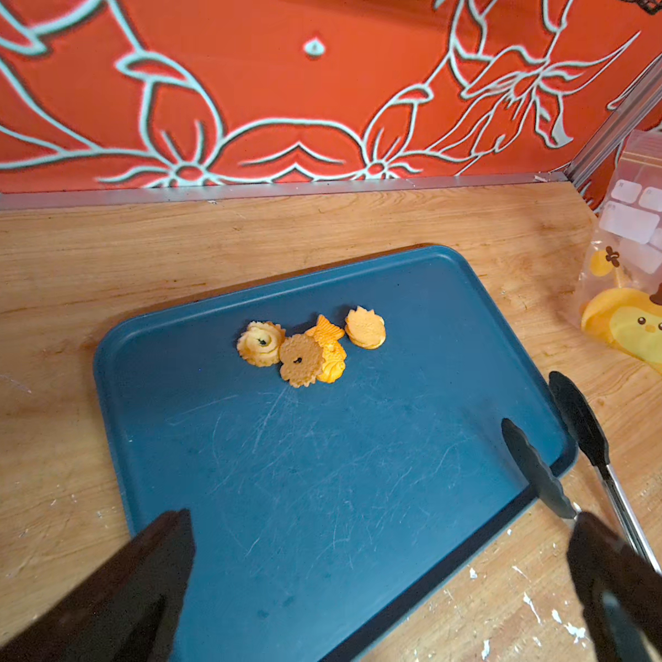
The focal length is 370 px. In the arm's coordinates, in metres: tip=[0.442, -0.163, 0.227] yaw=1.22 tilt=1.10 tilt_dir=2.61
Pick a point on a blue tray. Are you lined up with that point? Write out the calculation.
Blue tray: at (333, 487)
Spot straight below the gripper: (282, 569)
Gap right in the picture ≈ 0.031 m
Gap up in the picture ≈ 0.051 m
Picture right, in the arm's axes = (cos(yaw), sin(yaw)) = (cos(1.22), sin(1.22)) = (0.344, 0.939)
Picture up, in the arm's axes = (-sin(yaw), cos(yaw)) = (-0.939, 0.344)
Move = gap right × picture right + gap up × picture up = 0.031 × (0.344, 0.939) + 0.051 × (-0.939, 0.344) = (-0.037, 0.047) m
Goal = tip + move = (0.442, -0.163) + (-0.037, 0.047) = (0.405, -0.116) m
Length of the move = √((-0.037)² + 0.047²) = 0.060 m
Lined up (within 0.02 m)? 0.060 ≥ 0.02, so no
